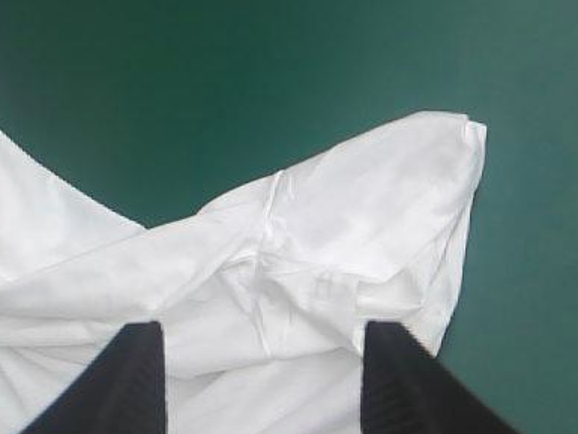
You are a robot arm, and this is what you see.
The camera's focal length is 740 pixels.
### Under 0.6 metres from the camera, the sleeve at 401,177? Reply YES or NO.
YES

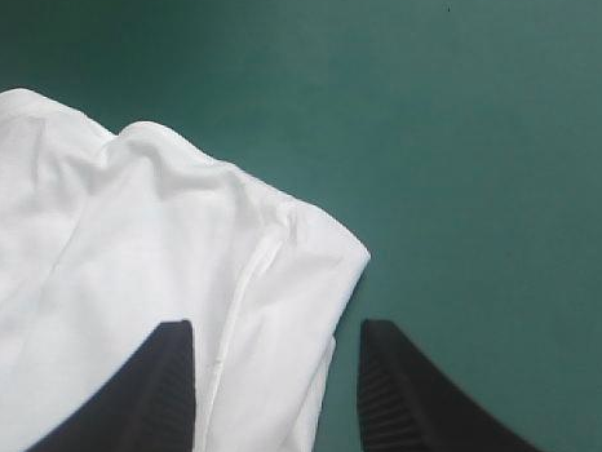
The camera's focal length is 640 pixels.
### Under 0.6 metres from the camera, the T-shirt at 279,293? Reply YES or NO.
YES

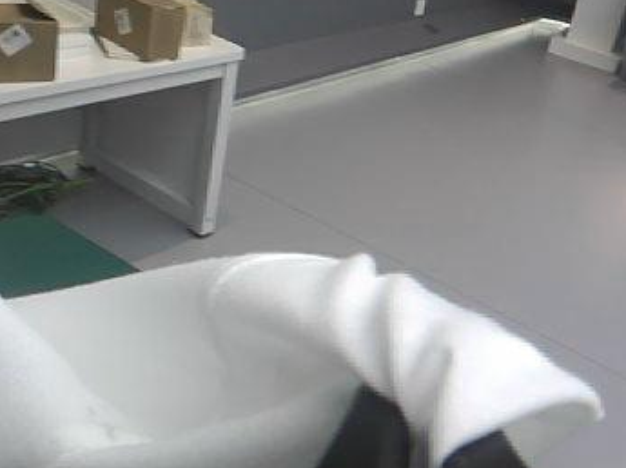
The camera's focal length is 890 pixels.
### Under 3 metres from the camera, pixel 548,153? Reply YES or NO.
NO

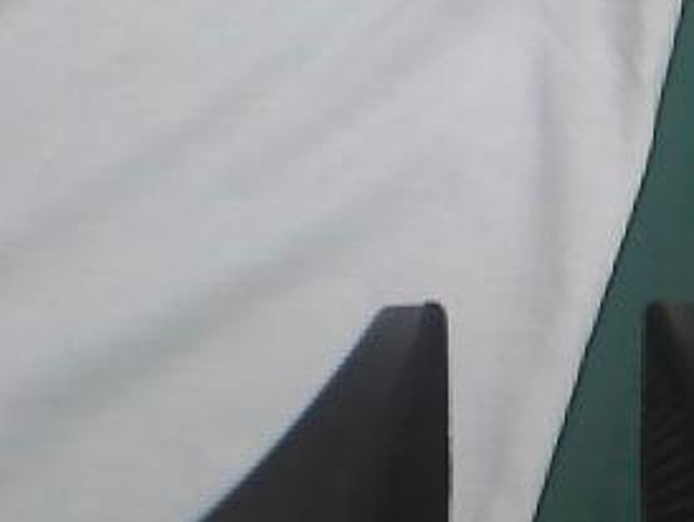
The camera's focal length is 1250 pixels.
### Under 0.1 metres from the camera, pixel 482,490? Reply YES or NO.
NO

